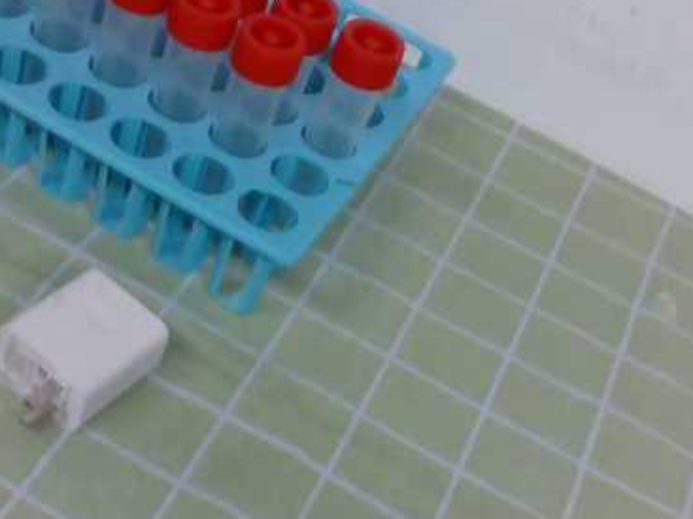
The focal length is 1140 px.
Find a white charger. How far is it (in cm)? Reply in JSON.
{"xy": [87, 342], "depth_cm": 43.6}
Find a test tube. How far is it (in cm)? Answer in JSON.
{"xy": [369, 50], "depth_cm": 47.2}
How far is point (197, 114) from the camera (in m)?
0.498
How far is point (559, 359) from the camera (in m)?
0.535
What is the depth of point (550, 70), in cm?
62.0
